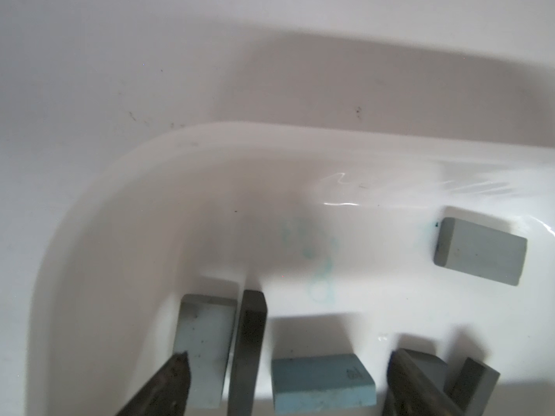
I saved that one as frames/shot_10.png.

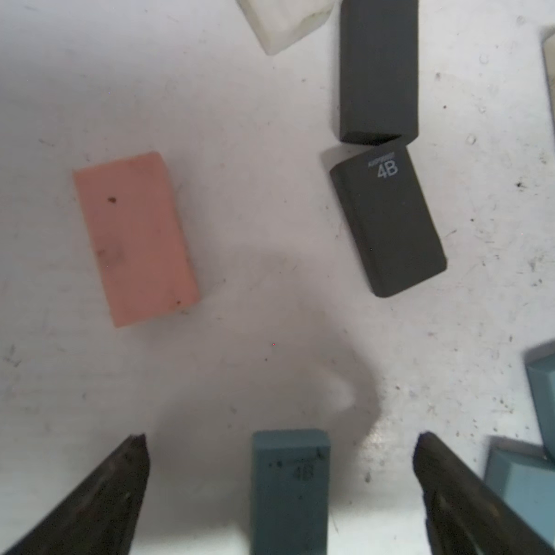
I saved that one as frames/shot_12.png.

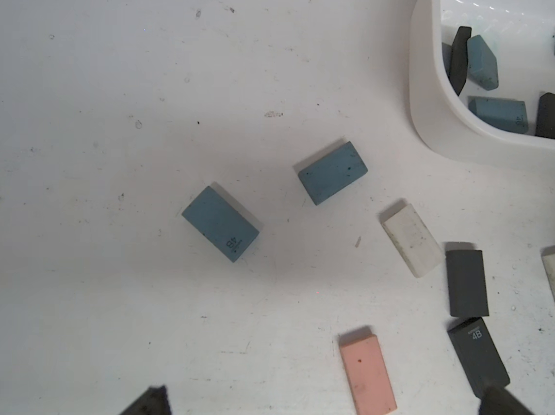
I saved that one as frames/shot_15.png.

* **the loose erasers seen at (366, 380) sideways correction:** 2.9 cm right
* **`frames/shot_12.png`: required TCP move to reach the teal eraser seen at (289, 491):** 0.4 cm right / 1.2 cm down / 0.5 cm back
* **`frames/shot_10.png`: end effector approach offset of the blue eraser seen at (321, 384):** 0.9 cm
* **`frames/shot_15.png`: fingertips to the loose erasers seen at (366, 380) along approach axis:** 7.8 cm
